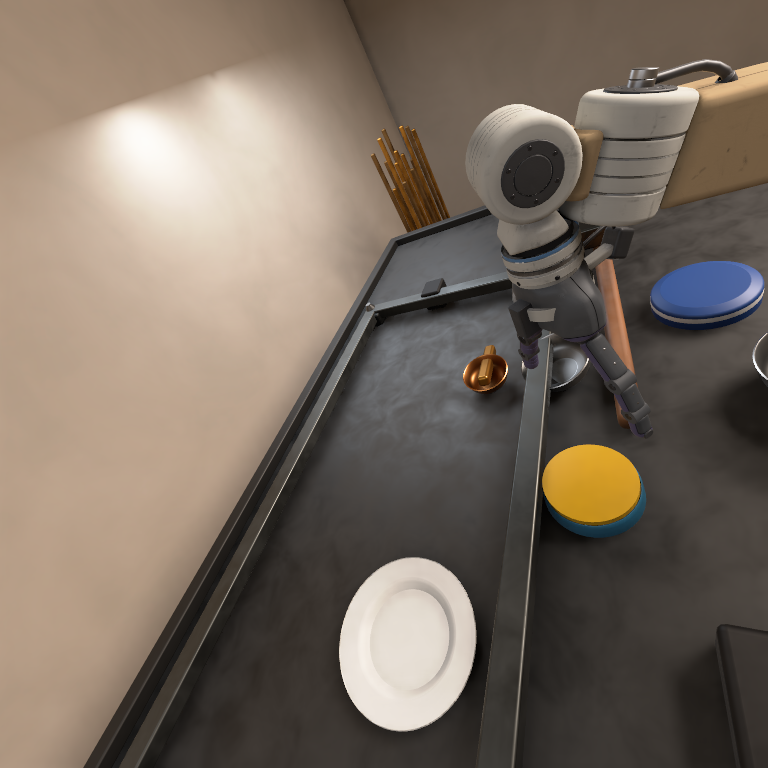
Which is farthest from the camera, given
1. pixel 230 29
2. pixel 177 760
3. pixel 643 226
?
pixel 230 29

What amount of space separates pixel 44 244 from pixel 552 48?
240.6 cm

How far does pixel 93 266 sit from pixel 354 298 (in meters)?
1.110

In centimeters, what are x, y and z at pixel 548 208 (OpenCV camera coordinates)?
(11.1, -11.9, 26.7)

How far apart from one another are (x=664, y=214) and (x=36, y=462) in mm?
1450

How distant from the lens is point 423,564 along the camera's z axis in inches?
20.61

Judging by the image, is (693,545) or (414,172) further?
(414,172)

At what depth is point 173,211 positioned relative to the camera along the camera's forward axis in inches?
47.39

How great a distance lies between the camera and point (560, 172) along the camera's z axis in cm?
25.2

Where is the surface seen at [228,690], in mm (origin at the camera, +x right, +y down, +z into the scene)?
(-217, 427, 551)

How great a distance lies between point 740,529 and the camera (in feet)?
1.333

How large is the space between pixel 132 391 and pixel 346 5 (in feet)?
7.794

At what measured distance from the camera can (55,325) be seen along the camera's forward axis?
0.932 metres

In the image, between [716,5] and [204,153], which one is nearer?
[204,153]

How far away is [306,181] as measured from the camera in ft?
5.667

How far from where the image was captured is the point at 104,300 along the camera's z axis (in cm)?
102.3

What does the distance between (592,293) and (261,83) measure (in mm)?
1801

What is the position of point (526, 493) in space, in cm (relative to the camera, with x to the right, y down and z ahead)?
(17.9, 13.8, 49.7)

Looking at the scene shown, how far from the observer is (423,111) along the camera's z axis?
7.842 feet

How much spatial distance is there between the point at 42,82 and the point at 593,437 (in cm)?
143.9

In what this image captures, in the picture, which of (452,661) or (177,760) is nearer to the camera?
(452,661)

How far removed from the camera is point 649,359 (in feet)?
1.952

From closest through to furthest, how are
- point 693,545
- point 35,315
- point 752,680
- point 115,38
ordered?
point 752,680 → point 693,545 → point 35,315 → point 115,38
